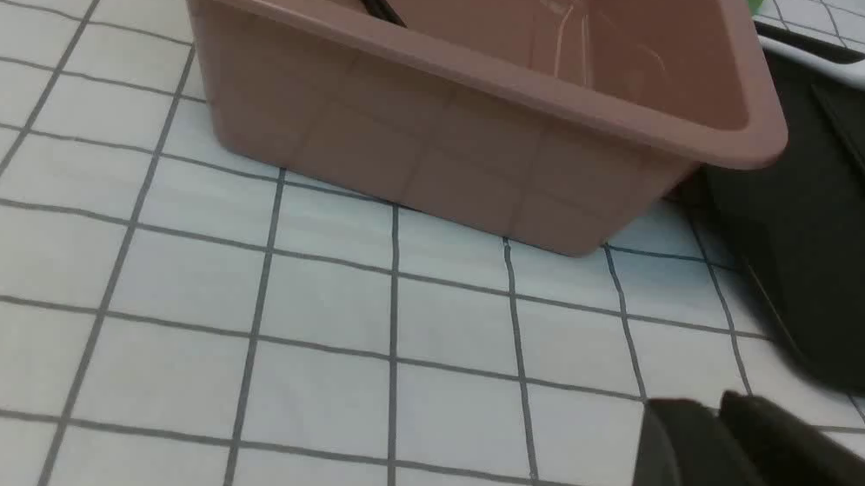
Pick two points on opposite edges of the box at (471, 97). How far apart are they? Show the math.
Real size ≈ 20.4 cm
Edges: (206, 97), (777, 97)
Size in the image = 777 − 206 = 571 px
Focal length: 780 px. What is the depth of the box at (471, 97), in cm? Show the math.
Depth = focal length × real size ÷ size in the image = 780 × 20.4 ÷ 571 = 27.9 cm
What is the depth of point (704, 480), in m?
0.094
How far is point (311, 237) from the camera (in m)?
0.295
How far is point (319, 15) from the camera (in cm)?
23.3
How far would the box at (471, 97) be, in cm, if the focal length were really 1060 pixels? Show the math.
Depth = focal length × real size ÷ size in the image = 1060 × 20.4 ÷ 571 = 37.9 cm
